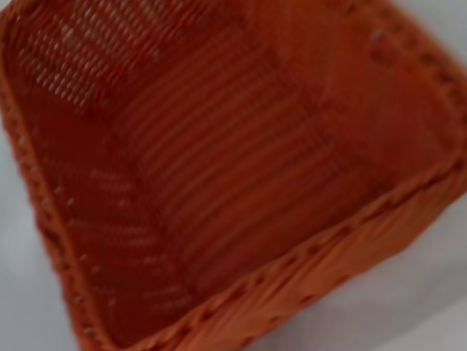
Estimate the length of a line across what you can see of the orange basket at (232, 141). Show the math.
Real size ~ 21.8 cm
Edge pixels: (31, 198), (447, 58)
Size in pixels = sqrt((447 - 31)**2 + (198 - 58)**2) = 439 px
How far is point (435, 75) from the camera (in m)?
0.250
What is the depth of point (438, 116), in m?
0.256
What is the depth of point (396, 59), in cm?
27.0
